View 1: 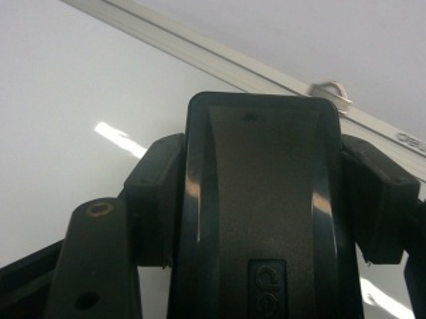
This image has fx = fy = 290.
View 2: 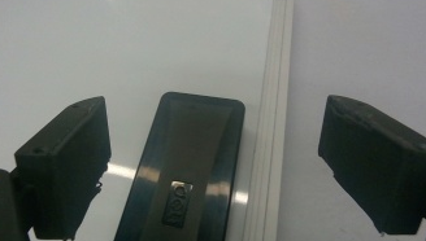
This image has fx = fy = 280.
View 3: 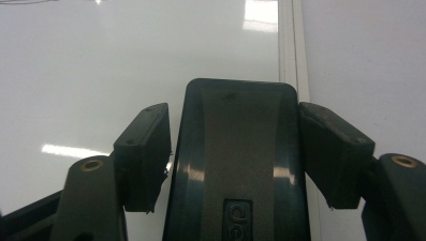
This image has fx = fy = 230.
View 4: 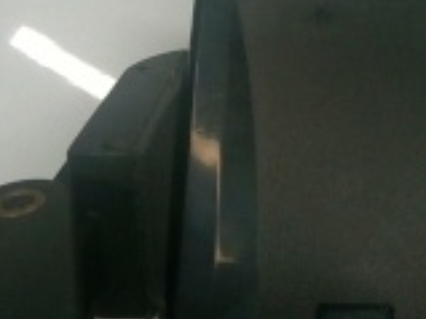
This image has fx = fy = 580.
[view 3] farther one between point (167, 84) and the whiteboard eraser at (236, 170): Point (167, 84).
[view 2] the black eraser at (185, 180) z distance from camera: 0.139 m.
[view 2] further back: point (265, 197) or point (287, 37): Point (287, 37).
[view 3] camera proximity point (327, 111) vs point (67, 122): Point (327, 111).
